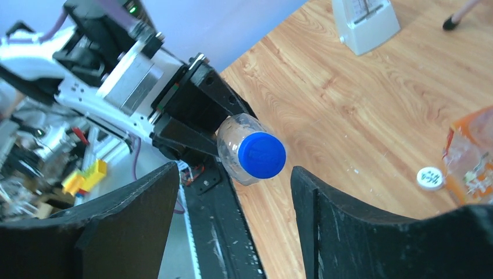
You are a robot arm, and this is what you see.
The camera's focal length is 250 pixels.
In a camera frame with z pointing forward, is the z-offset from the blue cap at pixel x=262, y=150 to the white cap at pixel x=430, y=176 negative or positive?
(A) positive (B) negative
(A) positive
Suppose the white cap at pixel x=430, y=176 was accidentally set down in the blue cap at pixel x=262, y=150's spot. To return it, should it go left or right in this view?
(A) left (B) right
(B) right
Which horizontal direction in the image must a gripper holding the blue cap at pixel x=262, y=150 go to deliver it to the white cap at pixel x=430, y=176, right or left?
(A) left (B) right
(B) right
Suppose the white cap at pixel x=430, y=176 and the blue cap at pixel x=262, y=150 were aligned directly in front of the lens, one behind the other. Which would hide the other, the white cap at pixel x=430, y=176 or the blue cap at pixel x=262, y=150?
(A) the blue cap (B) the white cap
(A) the blue cap
